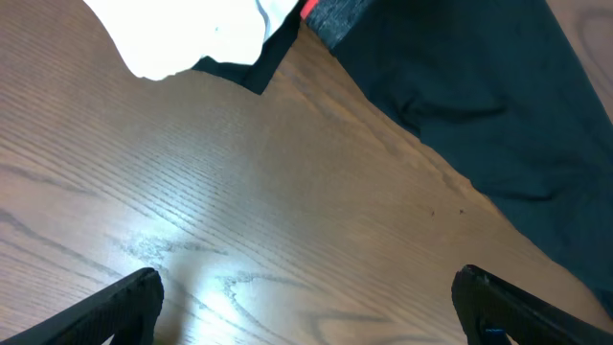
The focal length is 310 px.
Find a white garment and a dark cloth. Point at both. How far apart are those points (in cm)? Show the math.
White garment: pixel (167, 33), depth ≈ 24.9 cm
Dark cloth: pixel (465, 66), depth ≈ 34.4 cm
Difference across the image ≈ 28.8 cm
Depth difference = 34.4 − 24.9 = 9.5 cm
Distance = √(difference across the image² + depth difference²) = √(28.8² + 9.5²) = 30.3 cm
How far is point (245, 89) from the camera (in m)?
0.315
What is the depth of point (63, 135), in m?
0.296
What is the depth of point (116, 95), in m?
0.297
